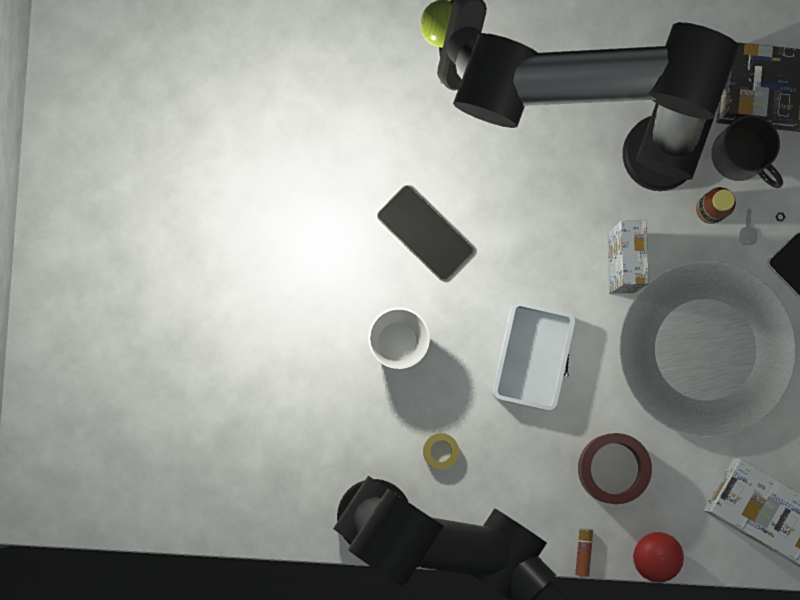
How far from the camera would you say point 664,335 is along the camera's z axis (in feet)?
10.41

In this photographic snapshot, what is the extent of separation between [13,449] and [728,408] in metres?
1.07

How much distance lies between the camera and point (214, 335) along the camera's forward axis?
124.45 inches

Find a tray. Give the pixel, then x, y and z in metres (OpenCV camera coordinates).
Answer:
[533, 356], at (0.200, 0.085, 3.166)

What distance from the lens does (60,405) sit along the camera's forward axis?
3148 mm

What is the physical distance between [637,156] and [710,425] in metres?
0.43

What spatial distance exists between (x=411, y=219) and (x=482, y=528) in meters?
0.60

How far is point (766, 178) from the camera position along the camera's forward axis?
3.17 m

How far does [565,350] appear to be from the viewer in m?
3.13

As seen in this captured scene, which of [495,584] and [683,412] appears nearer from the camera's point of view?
[495,584]

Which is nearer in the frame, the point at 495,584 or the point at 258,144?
the point at 495,584

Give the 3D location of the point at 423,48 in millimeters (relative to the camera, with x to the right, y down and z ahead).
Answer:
(36, -381, 3202)

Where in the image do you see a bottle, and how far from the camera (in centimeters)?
[715,205], 308.3 centimeters

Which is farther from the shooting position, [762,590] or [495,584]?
[762,590]

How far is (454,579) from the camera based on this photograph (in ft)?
12.89

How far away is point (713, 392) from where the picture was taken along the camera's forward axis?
3167mm

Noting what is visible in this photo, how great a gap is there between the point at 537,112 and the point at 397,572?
89.0 cm

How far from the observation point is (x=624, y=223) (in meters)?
3.02

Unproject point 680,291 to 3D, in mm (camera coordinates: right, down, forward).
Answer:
(422, -13, 3172)
